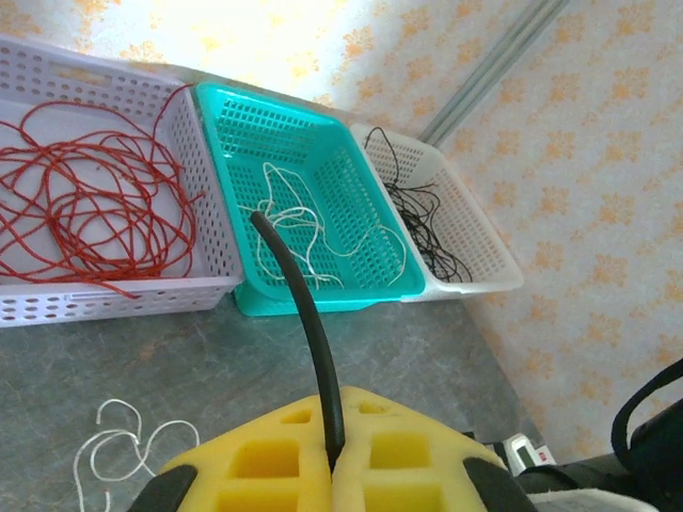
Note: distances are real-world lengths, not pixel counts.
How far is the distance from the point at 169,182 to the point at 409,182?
0.515m

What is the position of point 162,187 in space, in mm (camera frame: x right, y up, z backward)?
(-229, 92, -551)

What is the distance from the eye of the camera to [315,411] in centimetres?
8.2

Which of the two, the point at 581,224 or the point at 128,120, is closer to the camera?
the point at 128,120

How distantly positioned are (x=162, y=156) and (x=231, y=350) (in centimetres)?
29.9

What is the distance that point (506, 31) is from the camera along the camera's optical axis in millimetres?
733

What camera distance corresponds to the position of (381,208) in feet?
2.061

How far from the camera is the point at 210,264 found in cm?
49.6

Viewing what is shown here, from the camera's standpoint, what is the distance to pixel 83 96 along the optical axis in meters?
0.540

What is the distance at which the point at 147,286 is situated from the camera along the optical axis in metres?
0.375

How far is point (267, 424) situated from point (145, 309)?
1.312 ft

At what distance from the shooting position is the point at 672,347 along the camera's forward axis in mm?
589

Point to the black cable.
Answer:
(304, 320)

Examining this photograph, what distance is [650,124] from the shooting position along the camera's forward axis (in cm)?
60.5

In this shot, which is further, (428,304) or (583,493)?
(428,304)

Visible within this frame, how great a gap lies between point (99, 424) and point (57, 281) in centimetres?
14.5

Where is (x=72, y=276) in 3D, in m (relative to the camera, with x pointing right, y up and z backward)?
(-0.266, -0.020, -0.419)

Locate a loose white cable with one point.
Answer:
[112, 453]

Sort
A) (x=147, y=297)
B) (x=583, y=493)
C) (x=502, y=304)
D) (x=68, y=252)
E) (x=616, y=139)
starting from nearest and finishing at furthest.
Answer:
1. (x=583, y=493)
2. (x=147, y=297)
3. (x=68, y=252)
4. (x=616, y=139)
5. (x=502, y=304)
